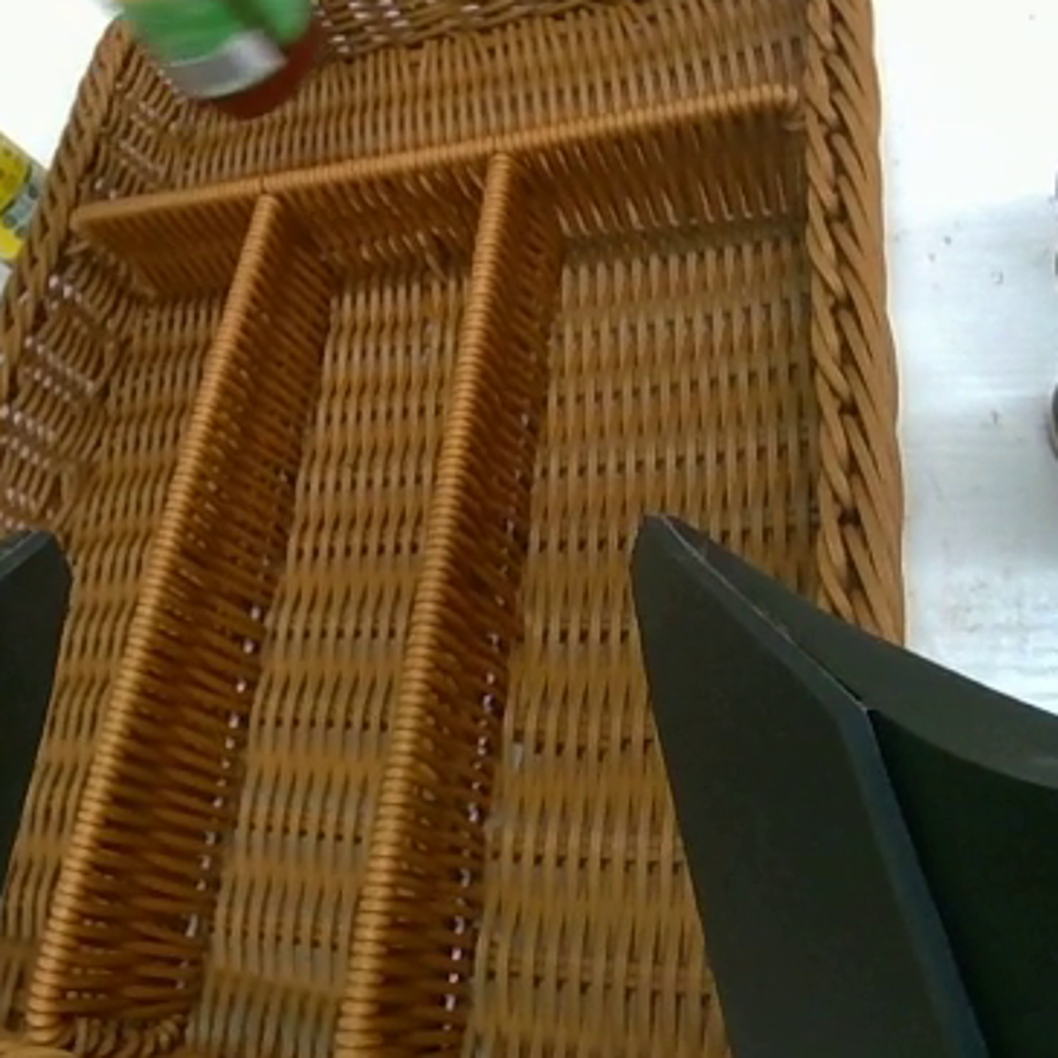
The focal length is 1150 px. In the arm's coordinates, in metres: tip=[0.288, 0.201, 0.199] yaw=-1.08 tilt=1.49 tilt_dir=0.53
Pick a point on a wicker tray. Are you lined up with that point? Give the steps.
Wicker tray: at (343, 375)
Spot straight below the gripper: (682, 844)
Error right in the picture ~ -0.089 m
Error up in the picture ~ 0.163 m
Picture right, in the arm's axes = (cos(yaw), sin(yaw)) = (cos(-1.08), sin(-1.08)) = (0.471, -0.882)
Picture up, in the arm's axes = (-sin(yaw), cos(yaw)) = (0.882, 0.471)
Move = error right * picture right + error up * picture up = -0.089 * (0.471, -0.882) + 0.163 * (0.882, 0.471) = (0.102, 0.155) m
Goal = tip + move = (0.288, 0.201) + (0.102, 0.155) = (0.390, 0.356) m
Distance to move = sqrt(0.102**2 + 0.155**2) = 0.186 m
Lined up (within 0.02 m)? 0.186 >= 0.02, so no
